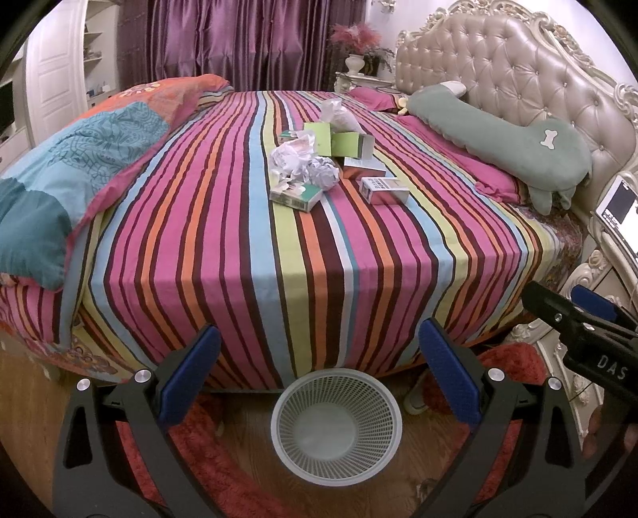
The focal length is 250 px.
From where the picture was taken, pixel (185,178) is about 42.9 cm away.
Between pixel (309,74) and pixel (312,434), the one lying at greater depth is pixel (309,74).
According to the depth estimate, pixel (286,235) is 33.8 cm from the camera.
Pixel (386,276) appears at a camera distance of 33.0 cm.
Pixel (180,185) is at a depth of 41.1 cm.
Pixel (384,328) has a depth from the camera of 39.0 cm.
